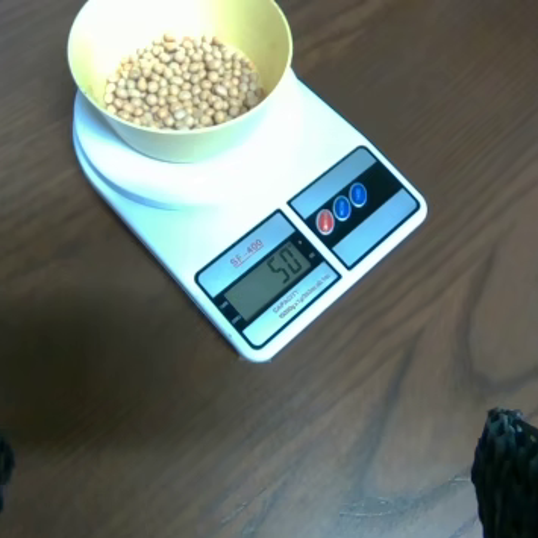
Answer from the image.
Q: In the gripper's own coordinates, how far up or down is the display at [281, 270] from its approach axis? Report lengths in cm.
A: down by 5.0 centimeters
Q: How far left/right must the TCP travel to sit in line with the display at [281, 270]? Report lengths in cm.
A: right by 2.0 centimeters
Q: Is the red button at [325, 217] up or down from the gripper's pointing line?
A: down
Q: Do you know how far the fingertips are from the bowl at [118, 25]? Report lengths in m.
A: 0.267 meters
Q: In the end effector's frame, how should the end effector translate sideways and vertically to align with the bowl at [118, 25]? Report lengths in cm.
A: left by 7.4 centimeters, then up by 7.7 centimeters
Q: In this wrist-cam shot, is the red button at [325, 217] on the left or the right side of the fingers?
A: right
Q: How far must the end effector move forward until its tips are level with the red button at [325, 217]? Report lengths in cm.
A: 20.9 centimeters
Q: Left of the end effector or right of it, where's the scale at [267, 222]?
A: right
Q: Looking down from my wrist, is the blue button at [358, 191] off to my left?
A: no
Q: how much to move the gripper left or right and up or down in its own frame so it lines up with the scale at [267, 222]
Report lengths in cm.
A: right by 1.2 centimeters, then down by 2.8 centimeters
